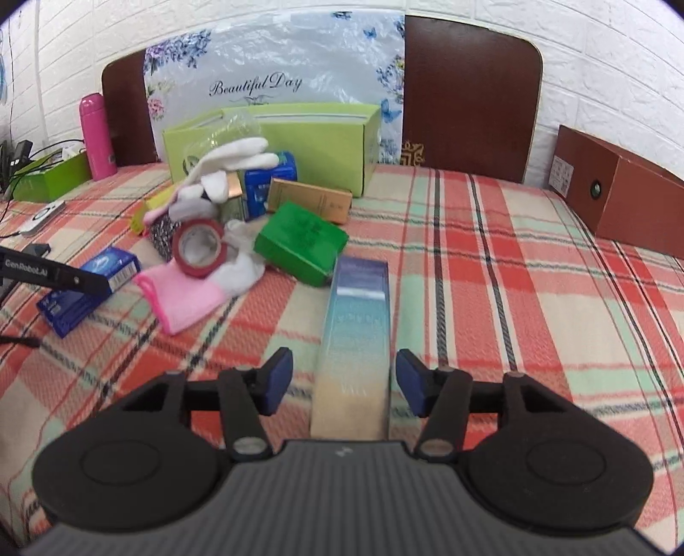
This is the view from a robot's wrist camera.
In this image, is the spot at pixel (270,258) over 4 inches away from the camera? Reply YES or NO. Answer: YES
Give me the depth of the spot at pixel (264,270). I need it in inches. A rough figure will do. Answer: It's about 10 inches away.
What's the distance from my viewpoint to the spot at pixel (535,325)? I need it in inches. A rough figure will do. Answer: 8 inches.
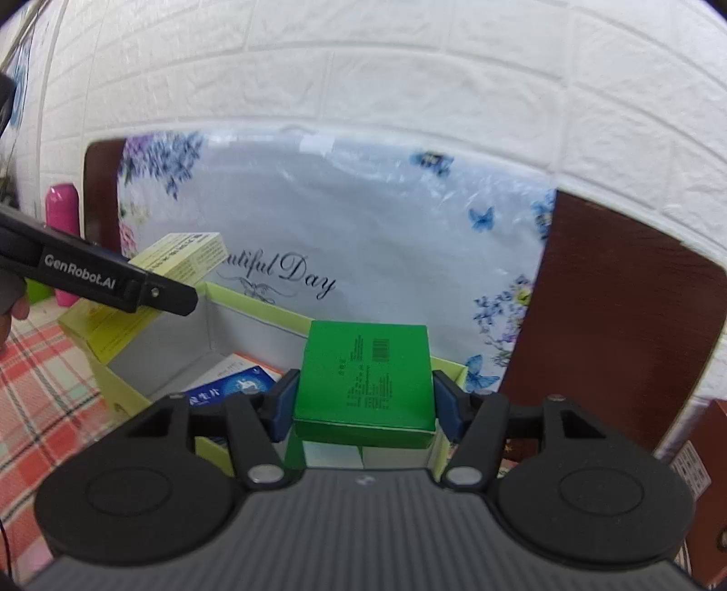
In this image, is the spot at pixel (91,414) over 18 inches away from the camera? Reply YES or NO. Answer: NO
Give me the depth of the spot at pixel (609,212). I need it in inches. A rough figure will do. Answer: It's about 8 inches away.
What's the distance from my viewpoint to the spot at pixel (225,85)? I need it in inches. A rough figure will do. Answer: 11 inches.
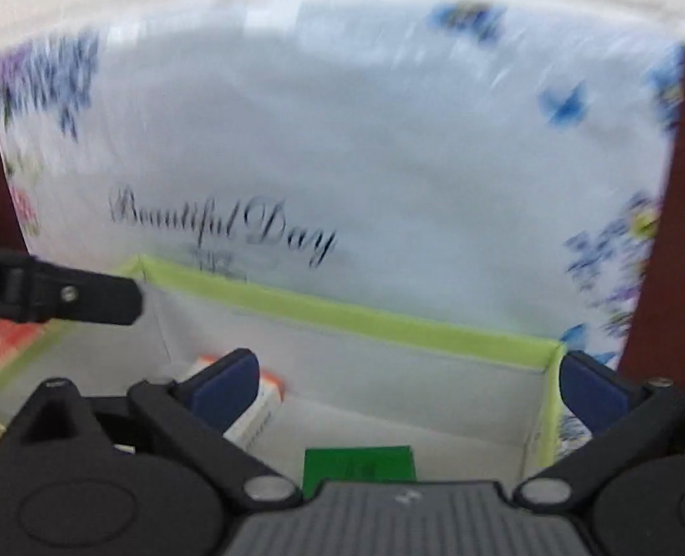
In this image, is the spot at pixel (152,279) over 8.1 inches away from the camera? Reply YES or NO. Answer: YES
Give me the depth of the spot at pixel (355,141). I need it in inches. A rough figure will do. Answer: It's about 8 inches away.
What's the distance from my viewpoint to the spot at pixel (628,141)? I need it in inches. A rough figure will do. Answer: 6 inches.
